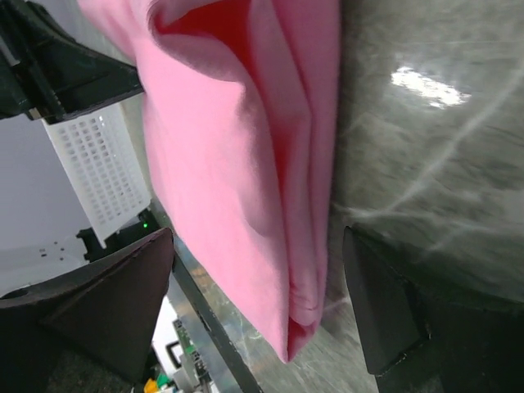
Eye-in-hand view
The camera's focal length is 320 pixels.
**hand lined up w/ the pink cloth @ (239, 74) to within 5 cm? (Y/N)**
N.

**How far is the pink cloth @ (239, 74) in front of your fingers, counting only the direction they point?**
0.013 m.

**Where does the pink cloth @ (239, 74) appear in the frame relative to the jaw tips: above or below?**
Above.

